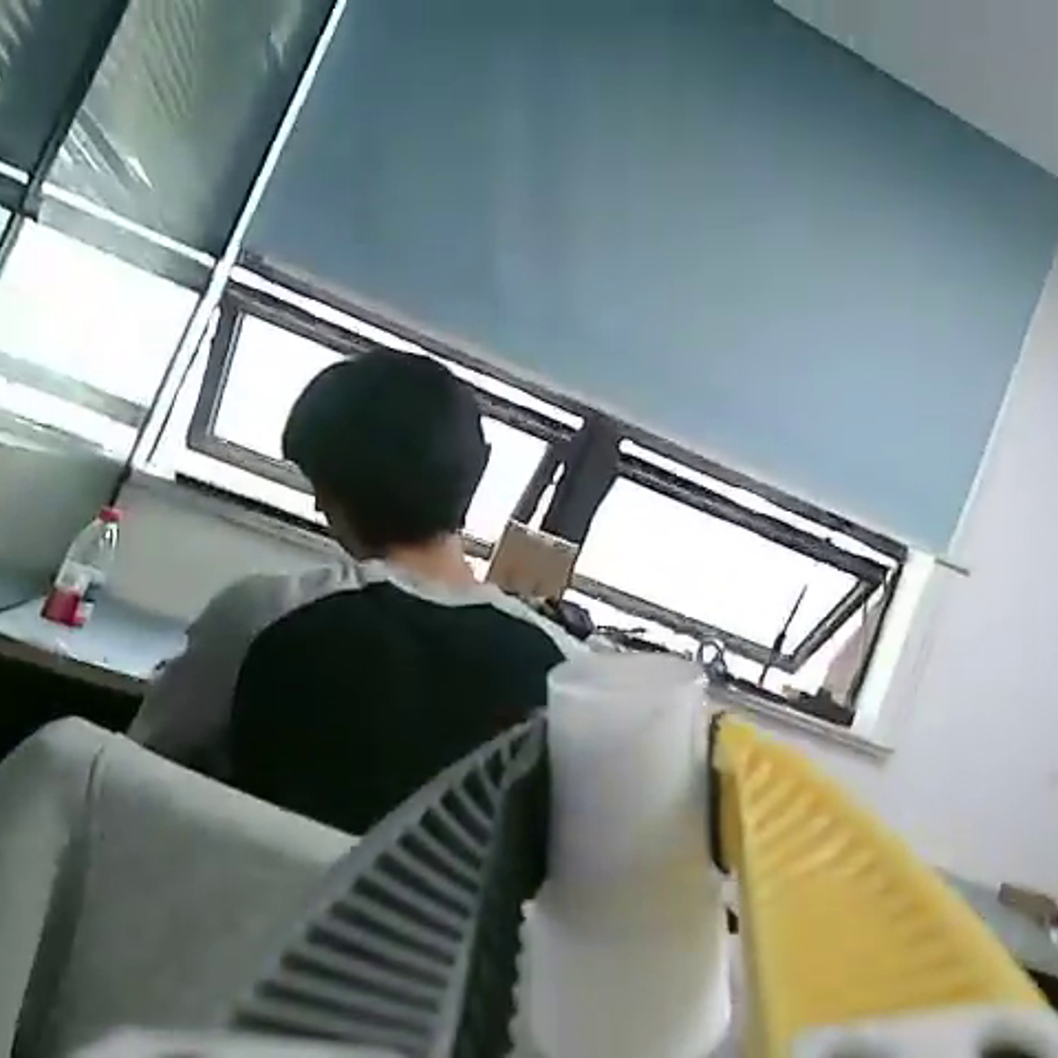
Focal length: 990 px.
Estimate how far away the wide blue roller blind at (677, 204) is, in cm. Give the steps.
Physical span: about 149.7 cm
Edges: (328, 59), (1022, 347)
Apparent span = sqrt((1022 - 328)^2 + (347 - 59)^2) = 751 px
Distance = focal length * physical span / apparent span = 990 * 149.7 / 751 = 197.3 cm
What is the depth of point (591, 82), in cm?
188.1
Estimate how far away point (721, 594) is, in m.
2.020
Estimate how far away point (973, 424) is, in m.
2.156
